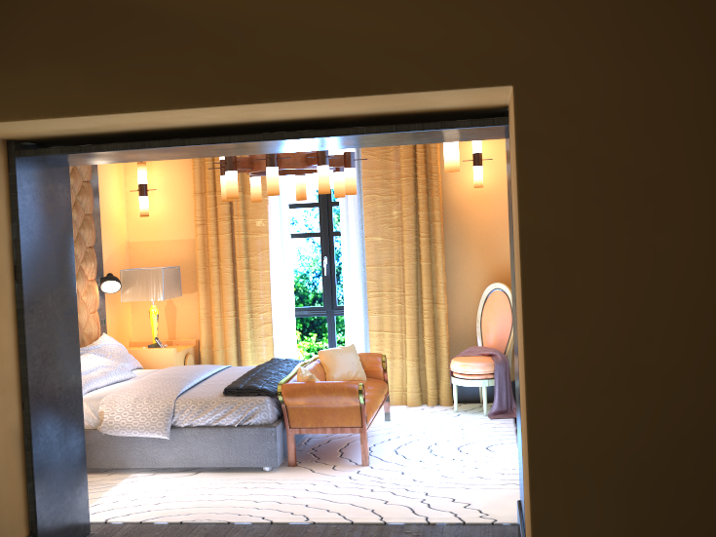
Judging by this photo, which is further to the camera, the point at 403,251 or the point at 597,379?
the point at 403,251

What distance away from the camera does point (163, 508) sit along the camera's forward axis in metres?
5.35

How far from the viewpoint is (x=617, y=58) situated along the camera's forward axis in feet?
11.0

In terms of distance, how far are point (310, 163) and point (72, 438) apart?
8.39 feet

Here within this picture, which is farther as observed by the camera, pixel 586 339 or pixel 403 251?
pixel 403 251

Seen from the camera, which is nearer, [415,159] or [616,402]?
[616,402]

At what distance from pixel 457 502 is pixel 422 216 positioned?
11.2 ft

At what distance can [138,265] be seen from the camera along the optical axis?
871cm

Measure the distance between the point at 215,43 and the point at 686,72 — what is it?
6.16 ft

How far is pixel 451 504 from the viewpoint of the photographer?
5.17 metres

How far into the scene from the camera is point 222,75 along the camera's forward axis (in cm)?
358

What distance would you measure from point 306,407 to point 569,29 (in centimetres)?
359

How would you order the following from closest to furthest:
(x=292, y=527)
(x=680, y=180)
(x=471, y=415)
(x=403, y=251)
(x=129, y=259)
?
(x=680, y=180), (x=292, y=527), (x=471, y=415), (x=403, y=251), (x=129, y=259)

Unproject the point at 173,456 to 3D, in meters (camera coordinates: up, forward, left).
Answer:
(-1.34, 6.14, 1.31)

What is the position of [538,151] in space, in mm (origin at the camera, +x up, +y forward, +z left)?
(462, 3416, -712)

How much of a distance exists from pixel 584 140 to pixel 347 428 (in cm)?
333

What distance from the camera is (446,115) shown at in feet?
13.7

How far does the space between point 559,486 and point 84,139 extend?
288cm

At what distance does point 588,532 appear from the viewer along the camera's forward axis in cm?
345

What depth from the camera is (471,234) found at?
8.23 m

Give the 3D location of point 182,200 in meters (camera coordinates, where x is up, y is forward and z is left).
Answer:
(0.68, 8.62, 1.75)

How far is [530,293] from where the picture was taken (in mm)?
3445

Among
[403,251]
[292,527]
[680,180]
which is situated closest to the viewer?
[680,180]
